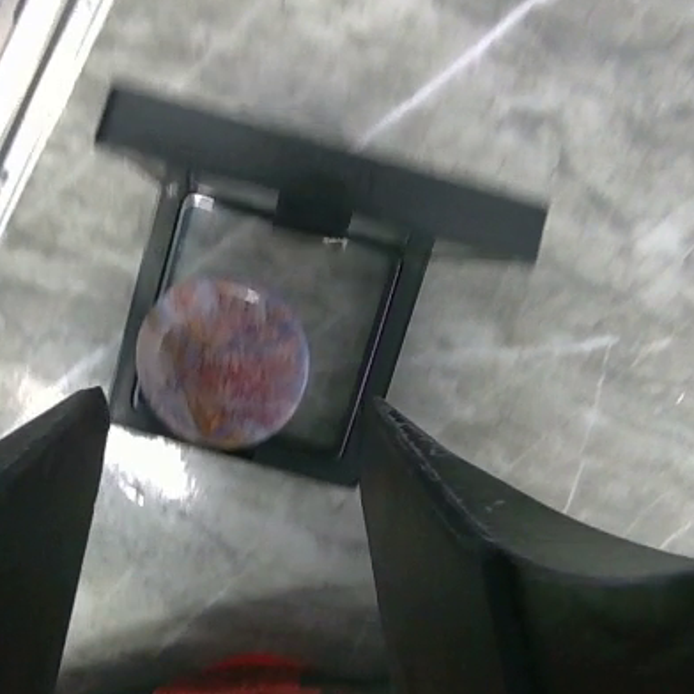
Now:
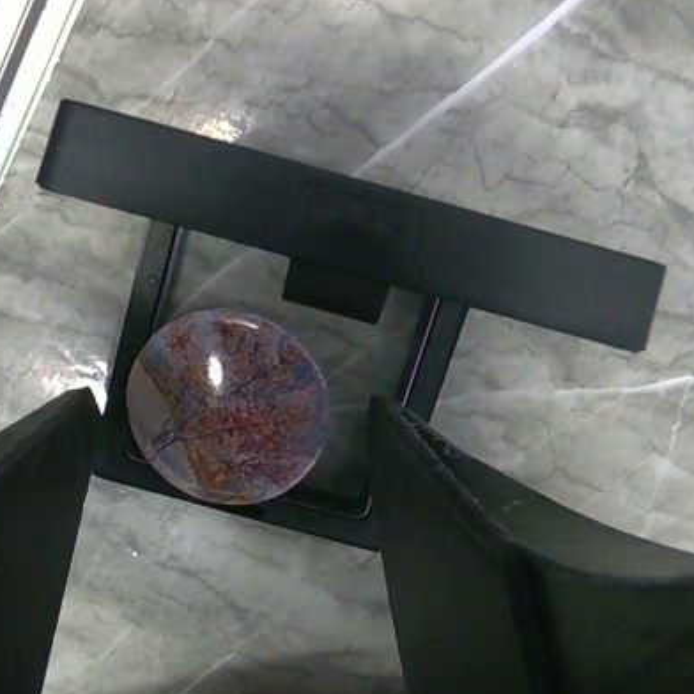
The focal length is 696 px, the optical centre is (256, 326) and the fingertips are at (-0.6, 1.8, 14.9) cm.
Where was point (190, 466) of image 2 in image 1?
[189, 412]
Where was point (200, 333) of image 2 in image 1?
[200, 295]
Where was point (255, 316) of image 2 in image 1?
[246, 282]
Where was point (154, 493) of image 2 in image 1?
[159, 436]
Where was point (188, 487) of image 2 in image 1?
[187, 432]
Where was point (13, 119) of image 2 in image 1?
[36, 122]
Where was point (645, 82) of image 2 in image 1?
[564, 92]
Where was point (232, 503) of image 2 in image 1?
[225, 446]
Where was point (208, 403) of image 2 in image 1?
[206, 356]
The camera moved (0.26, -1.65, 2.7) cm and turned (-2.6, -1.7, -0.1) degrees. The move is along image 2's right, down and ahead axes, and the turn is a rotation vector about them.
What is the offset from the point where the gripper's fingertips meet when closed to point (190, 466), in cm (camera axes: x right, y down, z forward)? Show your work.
Match in image 1: (189, 412)
Lens distortion: small
Without the rotation = (189, 412) rotated by (2.6, 1.7, 0.1) degrees = (210, 380)
Shift in y = 380 - 466 = -86 px
Pixels from centre = 380 - 326 = 54 px
Depth = (focal length · move down - pixels from centre · move ahead) / shift = (696 · (-1.65) - 54 · 2.7) / (-86) = (-1148.4 - 145.8) / (-86) = -1294.2 / (-86) = 15.0 cm
Right of the camera = (x - centre x) · depth / focal length = (190 - 256) · 15.0 / 696 = -1.4 cm
Down from the camera = (y - centre y) · depth / focal length = (466 - 326) · 15.0 / 696 = 3.0 cm
From the fingertips = (right, down, depth) - fingertips = (-1.4, 3.0, 15.0) - (-0.6, 1.8, 14.9) = (-0.8, 1.2, 0.1) cm
Between the fingers? yes
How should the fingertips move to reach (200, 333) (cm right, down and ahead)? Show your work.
Match in image 1: (200, 295)
Lens distortion: small
Without the rotation = (200, 295) rotated by (2.6, 1.7, 0.1) degrees = (221, 263)
Shift in y = 263 - 333 = -70 px
Pixels from centre = 263 - 326 = -63 px
Depth = (focal length · move down - pixels from centre · move ahead) / shift = (696 · (-1.65) - (-63) · 2.7) / (-70) = (-1148.4 - (-170.1)) / (-70) = -978.3 / (-70) = 14.0 cm
Right of the camera = (x - centre x) · depth / focal length = (200 - 256) · 14.0 / 696 = -1.1 cm
Down from the camera = (y - centre y) · depth / focal length = (333 - 326) · 14.0 / 696 = 0.1 cm
From the fingertips = (right, down, depth) - fingertips = (-1.1, 0.1, 14.0) - (-0.6, 1.8, 14.9) = (-0.5, -1.7, -0.9) cm
Between the fingers? maybe
